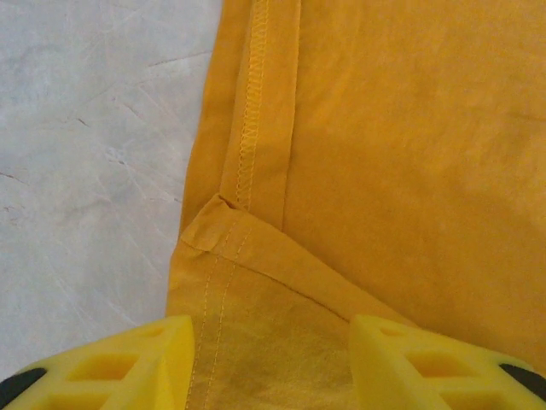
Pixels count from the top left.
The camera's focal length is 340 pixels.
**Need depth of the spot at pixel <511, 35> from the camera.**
It's 148 millimetres away.

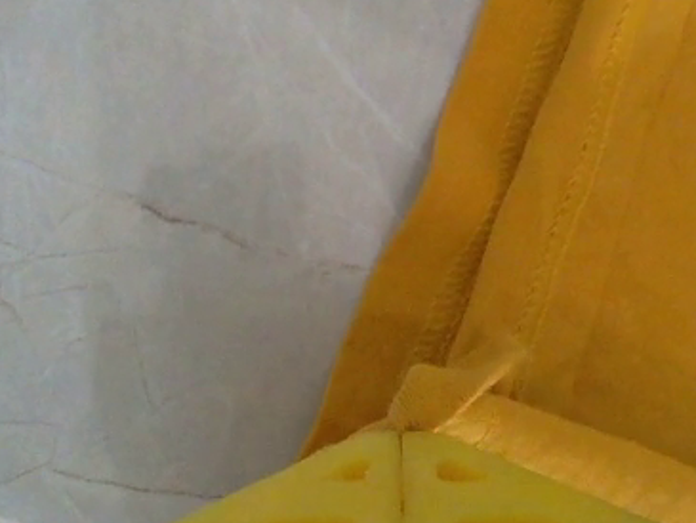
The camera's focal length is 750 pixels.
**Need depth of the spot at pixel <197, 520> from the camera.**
It's 73 millimetres away.

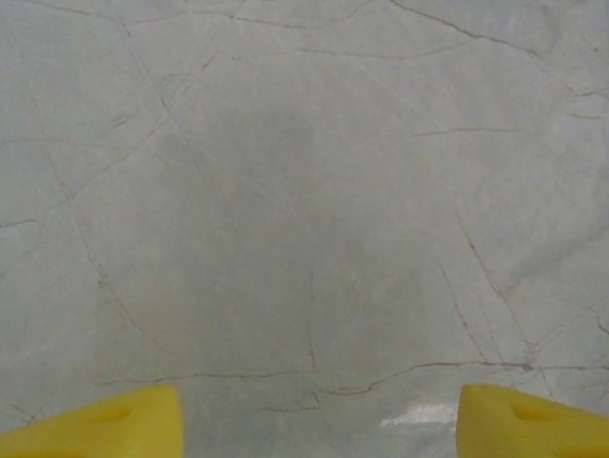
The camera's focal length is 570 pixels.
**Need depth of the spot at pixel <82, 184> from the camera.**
It's 109 millimetres away.

